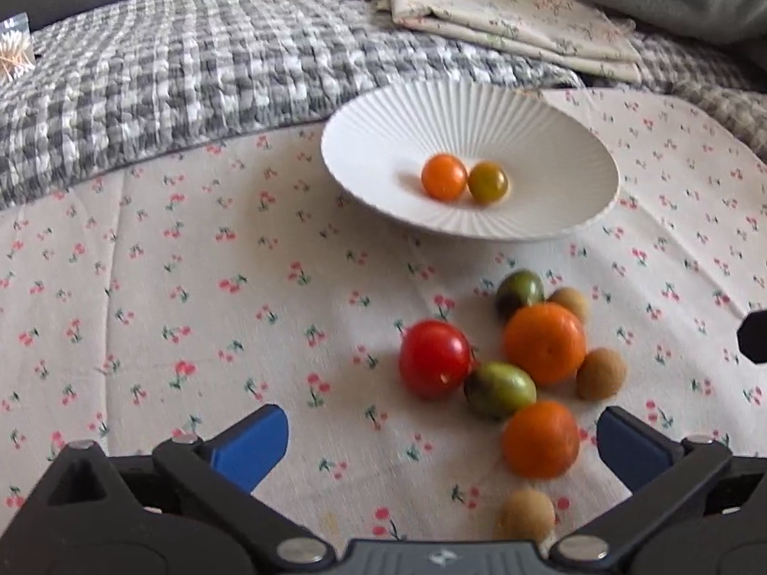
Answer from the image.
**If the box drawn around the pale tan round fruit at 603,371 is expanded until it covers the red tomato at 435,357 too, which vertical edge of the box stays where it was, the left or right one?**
right

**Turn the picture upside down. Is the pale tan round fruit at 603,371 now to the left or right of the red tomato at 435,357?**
left

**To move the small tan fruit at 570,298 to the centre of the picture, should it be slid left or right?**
left

